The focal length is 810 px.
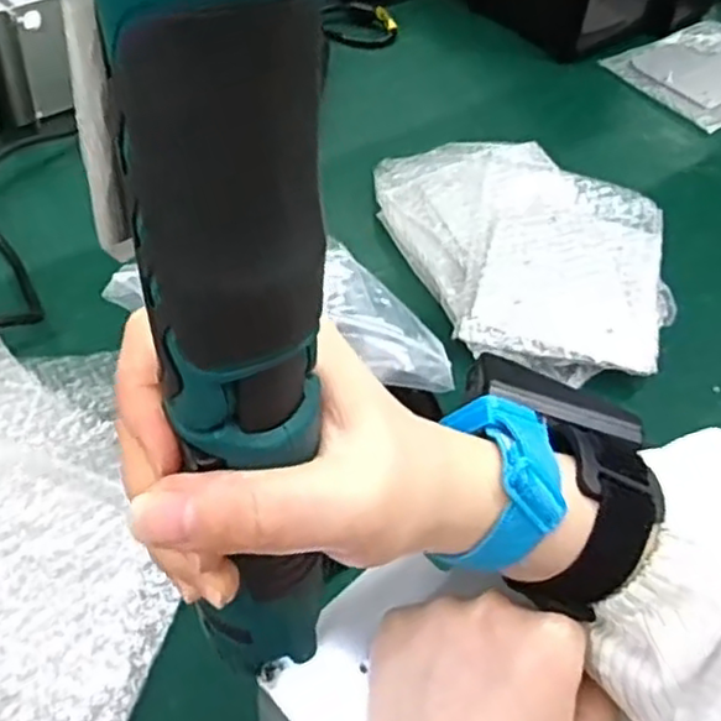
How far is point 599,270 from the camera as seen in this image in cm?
60.5

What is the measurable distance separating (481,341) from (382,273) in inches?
4.94

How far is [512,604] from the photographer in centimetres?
27.8

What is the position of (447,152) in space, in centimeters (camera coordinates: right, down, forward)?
(7.7, -18.5, 70.6)

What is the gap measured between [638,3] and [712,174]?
31.0cm

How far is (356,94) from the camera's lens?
0.839 metres

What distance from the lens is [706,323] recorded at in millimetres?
609

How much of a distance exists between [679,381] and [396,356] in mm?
271

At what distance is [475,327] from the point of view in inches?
21.90

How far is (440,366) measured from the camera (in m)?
0.408

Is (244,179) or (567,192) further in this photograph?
(567,192)

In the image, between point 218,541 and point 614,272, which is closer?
point 218,541

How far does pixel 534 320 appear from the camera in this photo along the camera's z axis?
56.1cm

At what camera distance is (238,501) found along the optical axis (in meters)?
0.183

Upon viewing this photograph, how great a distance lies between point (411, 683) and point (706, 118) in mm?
713

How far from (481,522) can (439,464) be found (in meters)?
0.025

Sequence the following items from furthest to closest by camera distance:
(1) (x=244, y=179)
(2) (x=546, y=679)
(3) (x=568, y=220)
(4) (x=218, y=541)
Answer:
(3) (x=568, y=220) → (2) (x=546, y=679) → (4) (x=218, y=541) → (1) (x=244, y=179)

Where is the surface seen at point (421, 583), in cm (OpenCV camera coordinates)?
(2.4, 8.6, 32.1)

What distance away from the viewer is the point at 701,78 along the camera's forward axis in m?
0.841

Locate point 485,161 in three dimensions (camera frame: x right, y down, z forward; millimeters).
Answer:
(106, -169, 673)

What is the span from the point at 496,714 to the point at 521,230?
0.420 m

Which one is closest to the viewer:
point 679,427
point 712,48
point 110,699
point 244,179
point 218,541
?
point 244,179

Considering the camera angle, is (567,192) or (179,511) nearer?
(179,511)
